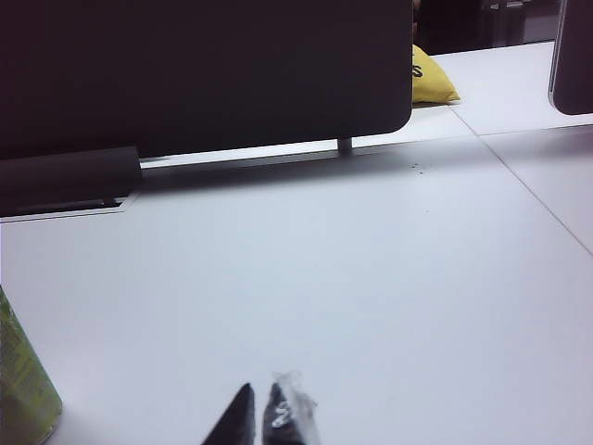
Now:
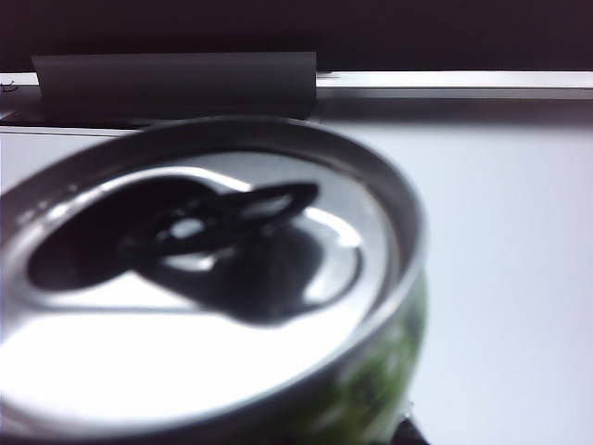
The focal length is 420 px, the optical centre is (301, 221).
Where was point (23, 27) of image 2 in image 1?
out of view
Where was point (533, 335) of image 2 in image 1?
[191, 305]
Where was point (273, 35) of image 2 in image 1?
[104, 136]
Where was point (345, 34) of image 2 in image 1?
[155, 132]
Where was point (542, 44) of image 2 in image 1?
[284, 128]
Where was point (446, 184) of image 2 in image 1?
[198, 228]
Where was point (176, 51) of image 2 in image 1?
[34, 153]
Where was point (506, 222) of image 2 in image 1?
[217, 247]
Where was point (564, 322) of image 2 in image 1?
[212, 296]
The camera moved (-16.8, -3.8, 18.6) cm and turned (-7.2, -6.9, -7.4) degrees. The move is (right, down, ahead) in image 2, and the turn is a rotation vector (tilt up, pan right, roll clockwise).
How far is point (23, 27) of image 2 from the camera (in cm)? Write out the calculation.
Same point in image 1: out of view, so can't triangulate
Depth ~ 53.4 cm
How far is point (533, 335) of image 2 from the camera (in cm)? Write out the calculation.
Same point in image 1: (191, 305)
Lens distortion: small
Without the rotation = (191, 305) rotated by (7.2, 6.9, 7.4) degrees = (239, 239)
Parallax in x = 239 - 533 = -294 px
Pixels from centre = 239 - 301 = -62 px
Depth = (focal length * move right - pixels from centre * move ahead) / parallax = (420 * (-16.8) - (-62) * 18.6) / (-294) = (-7056 - (-1153.2)) / (-294) = -5902.8 / (-294) = 20.1 cm
